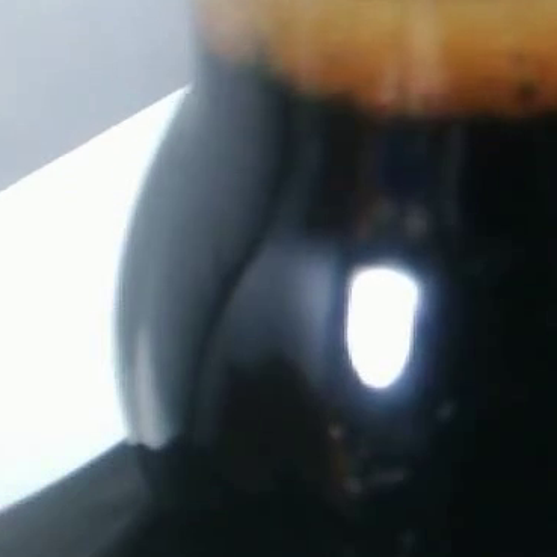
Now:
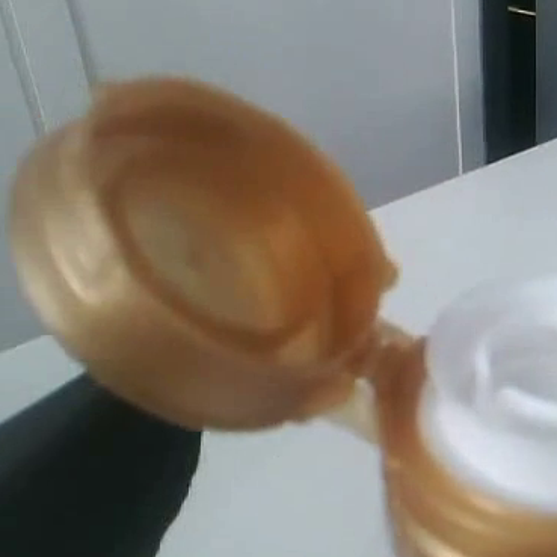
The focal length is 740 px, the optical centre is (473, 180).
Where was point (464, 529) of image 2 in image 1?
moved
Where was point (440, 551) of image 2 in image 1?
moved
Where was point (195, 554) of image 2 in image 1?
out of view
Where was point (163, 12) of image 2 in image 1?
out of view
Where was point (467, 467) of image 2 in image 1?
moved
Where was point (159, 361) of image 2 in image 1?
on the gripper
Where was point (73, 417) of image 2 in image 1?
on the gripper
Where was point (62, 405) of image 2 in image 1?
on the gripper
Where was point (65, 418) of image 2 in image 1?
on the gripper
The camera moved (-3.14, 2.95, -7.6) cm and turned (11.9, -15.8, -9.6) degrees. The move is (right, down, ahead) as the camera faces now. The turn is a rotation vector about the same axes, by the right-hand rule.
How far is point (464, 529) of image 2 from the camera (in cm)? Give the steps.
Match in image 1: it moved, so can't triangulate
Estimated depth ≈ 7.1 cm
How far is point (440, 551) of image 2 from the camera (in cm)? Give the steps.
Match in image 1: it moved, so can't triangulate
Estimated depth ≈ 7.3 cm
